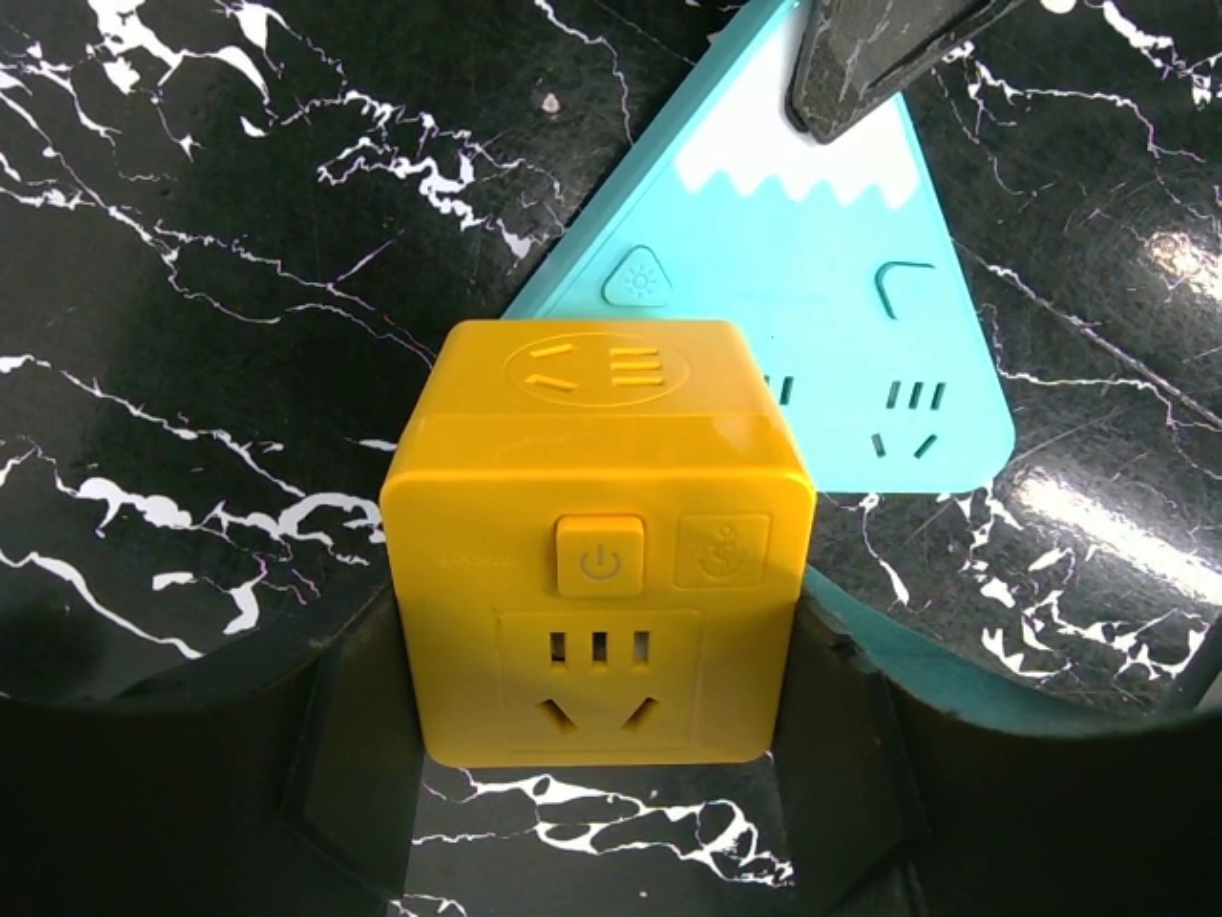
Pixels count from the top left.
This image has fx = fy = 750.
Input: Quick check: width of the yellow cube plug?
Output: 57 millimeters
